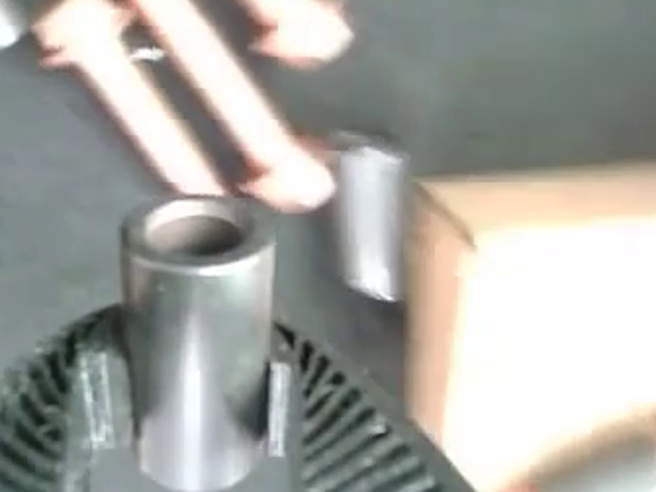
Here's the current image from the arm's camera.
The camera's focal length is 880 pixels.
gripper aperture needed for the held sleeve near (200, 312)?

Around 19mm

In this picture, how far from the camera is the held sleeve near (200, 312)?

Around 109mm

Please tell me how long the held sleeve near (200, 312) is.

Around 41mm

